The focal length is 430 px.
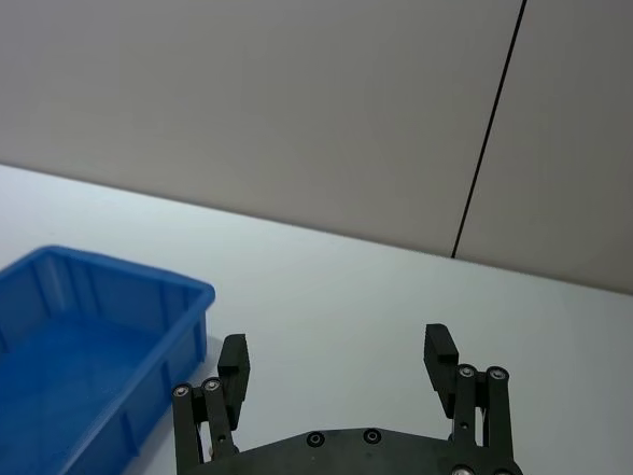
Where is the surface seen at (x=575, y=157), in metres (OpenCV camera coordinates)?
(0.295, -0.091, 0.472)

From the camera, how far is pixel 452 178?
52.4cm

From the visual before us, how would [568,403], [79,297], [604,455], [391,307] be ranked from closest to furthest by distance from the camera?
[604,455] < [568,403] < [79,297] < [391,307]

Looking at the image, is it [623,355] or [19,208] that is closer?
[623,355]

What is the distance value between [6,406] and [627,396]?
0.535 m

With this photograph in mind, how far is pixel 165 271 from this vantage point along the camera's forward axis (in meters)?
0.378

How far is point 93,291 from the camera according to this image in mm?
402

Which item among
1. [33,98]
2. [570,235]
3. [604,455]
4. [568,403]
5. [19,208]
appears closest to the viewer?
[604,455]

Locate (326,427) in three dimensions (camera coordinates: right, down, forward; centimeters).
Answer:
(0.8, 15.3, 34.2)

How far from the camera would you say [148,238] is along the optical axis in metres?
0.549

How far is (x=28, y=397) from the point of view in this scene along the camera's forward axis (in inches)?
13.33

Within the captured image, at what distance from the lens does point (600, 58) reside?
420 mm

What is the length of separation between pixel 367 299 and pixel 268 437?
197mm

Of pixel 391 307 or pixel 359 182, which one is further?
pixel 359 182

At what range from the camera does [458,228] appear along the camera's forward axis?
55.5cm

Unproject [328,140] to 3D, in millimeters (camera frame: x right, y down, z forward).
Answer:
(16, -124, 540)

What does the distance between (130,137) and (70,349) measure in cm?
34.0

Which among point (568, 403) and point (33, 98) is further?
point (33, 98)

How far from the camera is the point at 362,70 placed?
1.603 feet

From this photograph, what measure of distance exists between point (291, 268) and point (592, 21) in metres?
0.410

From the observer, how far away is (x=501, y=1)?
0.421 m

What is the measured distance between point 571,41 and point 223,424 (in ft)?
1.586

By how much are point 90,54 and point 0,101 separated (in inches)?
7.61
